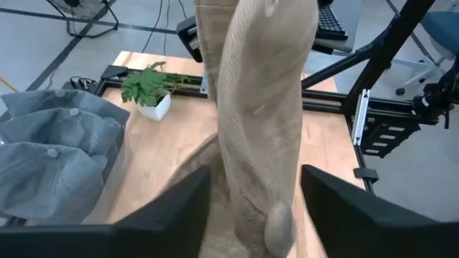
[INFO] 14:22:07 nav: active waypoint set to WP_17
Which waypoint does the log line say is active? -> The active waypoint is WP_17.
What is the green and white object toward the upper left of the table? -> It is a small leafy green plant in a white pot.
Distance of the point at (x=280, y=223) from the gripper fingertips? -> ~3.7 centimeters
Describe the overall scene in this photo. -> A piece of beige fabric hangs in front of the camera over a light wood-coloured tabletop, with blurry dark gripper fingers at the bottom edge. A small potted plant sits on the table, and a container lined with grey-blue cloth is on the left. Black metal framing, cables and part of a keyboard can be seen around a pale grey floor.
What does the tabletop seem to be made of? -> Light wood or wood-look laminate
